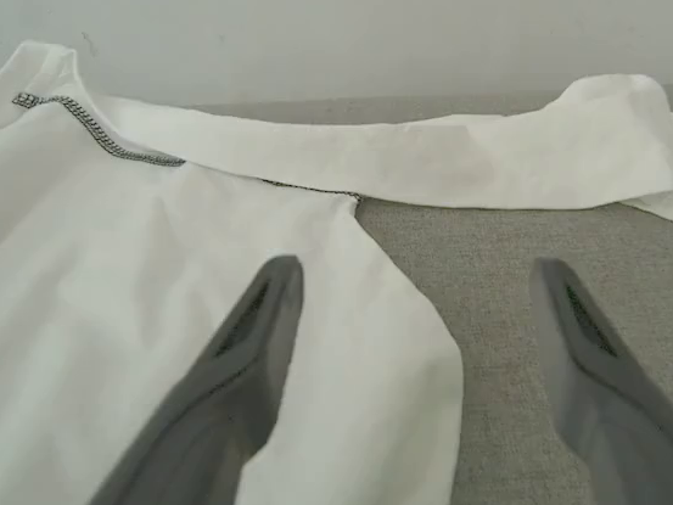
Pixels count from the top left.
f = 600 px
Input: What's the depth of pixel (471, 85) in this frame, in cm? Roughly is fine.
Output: about 50 centimetres
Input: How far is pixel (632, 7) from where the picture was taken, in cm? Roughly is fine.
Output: about 44 centimetres
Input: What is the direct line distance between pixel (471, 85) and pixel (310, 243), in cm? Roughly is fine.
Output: about 30 centimetres
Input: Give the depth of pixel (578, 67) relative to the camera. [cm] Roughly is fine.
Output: about 48 centimetres
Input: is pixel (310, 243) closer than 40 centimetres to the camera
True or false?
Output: true
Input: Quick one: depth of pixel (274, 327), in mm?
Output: about 95 millimetres
